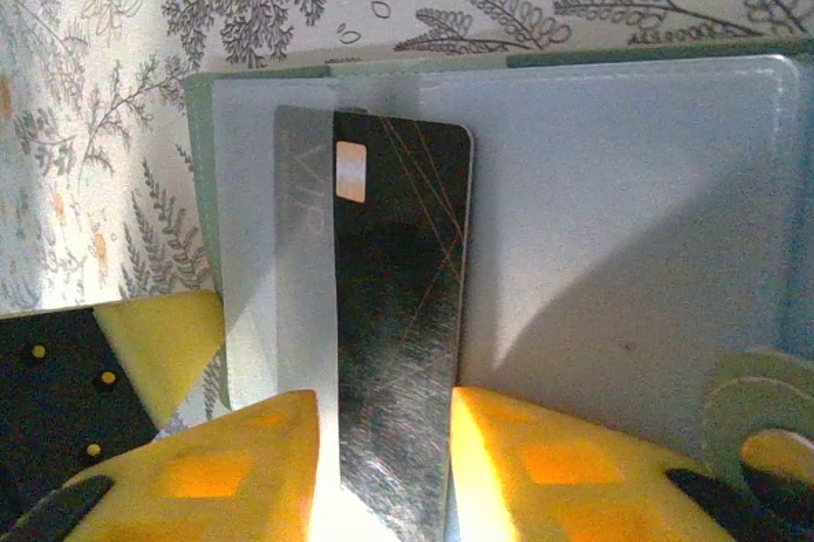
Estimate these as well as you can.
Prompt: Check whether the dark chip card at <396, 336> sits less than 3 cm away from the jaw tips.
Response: yes

